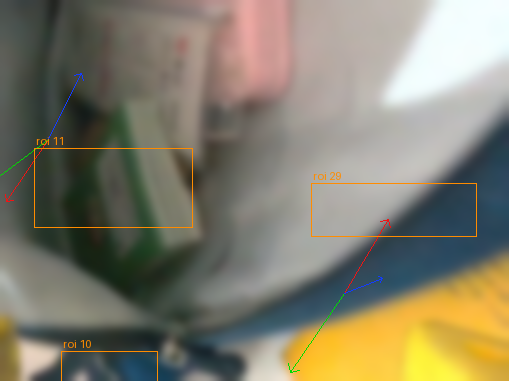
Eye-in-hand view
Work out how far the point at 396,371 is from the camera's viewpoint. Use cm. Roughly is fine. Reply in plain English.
Somewhere near 28 centimeters.

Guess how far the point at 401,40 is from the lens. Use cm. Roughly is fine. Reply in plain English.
24 centimeters.

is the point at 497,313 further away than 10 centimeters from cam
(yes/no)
yes

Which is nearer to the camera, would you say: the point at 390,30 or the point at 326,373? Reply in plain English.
Closer: the point at 390,30

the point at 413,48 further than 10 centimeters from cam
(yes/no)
yes

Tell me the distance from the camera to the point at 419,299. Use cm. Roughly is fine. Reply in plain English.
28 centimeters, roughly.

